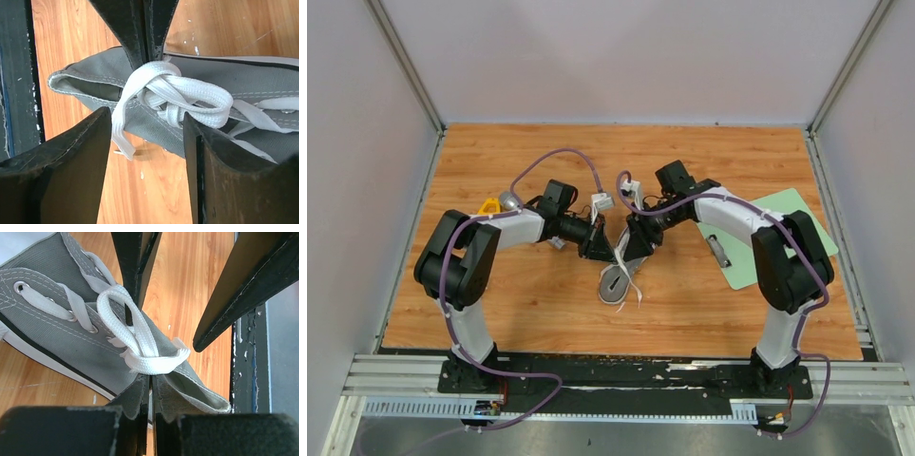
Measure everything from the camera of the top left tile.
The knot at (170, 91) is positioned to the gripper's right.
